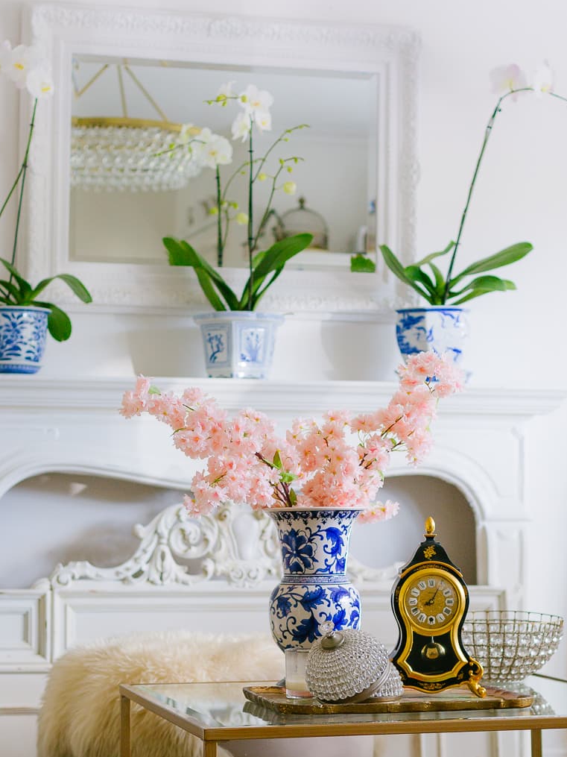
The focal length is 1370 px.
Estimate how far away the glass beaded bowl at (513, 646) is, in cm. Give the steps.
Edges: (463, 641), (560, 641)
Actual size ~ 17.3 cm
Size in pixels = 560 - 463 = 97 px
Depth = focal length * actual size / size in pixels = 1370 * 17.3 / 97 = 244.3 cm
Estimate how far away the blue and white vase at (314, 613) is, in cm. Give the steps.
Edges: (305, 507), (304, 696)
Actual size ~ 33.0 cm
Size in pixels = sqrt((305 - 304)**2 + (696 - 507)**2) = 189 px
Depth = focal length * actual size / size in pixels = 1370 * 33.0 / 189 = 239.2 cm
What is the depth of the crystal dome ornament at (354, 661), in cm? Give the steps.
Edges: (306, 678), (401, 678)
Actual size ~ 15.2 cm
Size in pixels = 401 - 306 = 95 px
Depth = focal length * actual size / size in pixels = 1370 * 15.2 / 95 = 219.2 cm
